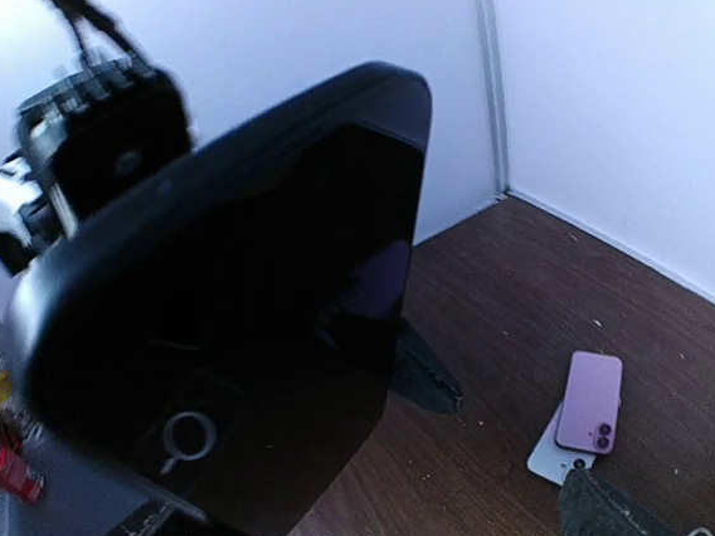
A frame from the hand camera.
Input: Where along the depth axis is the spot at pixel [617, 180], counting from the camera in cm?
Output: ~63.3 cm
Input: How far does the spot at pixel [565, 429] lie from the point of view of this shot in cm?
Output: ~42.8 cm
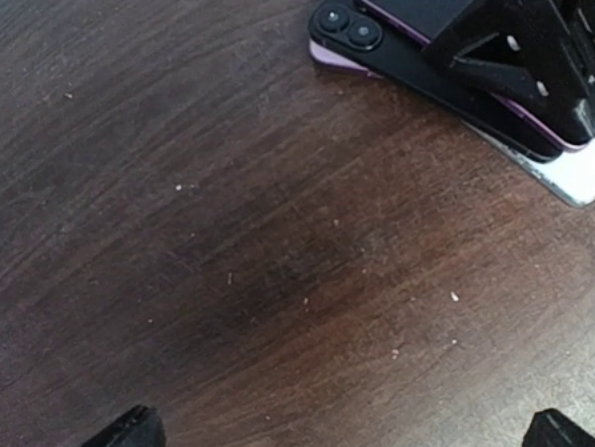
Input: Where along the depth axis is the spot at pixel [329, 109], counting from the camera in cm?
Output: ~23.2 cm
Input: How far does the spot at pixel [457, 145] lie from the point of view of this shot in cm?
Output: ~21.7 cm
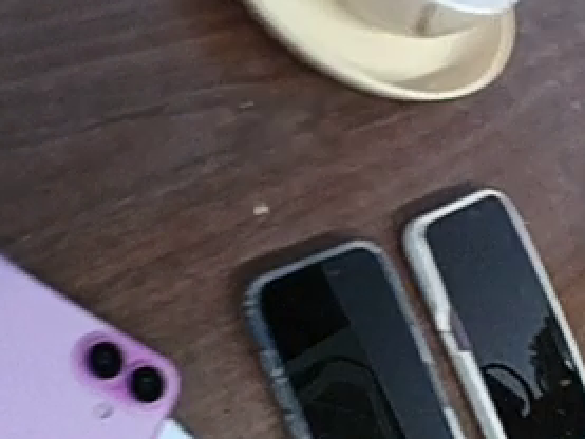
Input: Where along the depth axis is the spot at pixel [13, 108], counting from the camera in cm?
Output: ~28.4 cm
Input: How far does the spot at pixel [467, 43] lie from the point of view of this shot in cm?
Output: ~41.1 cm
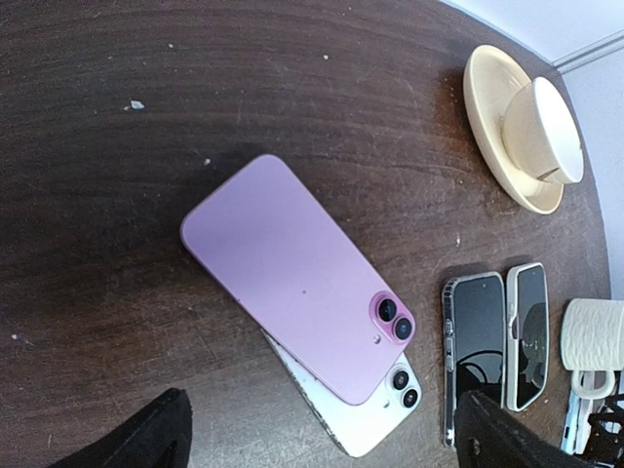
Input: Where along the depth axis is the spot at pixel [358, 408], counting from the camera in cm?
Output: ~18.6 cm
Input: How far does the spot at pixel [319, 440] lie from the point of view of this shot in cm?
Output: ~18.0 cm
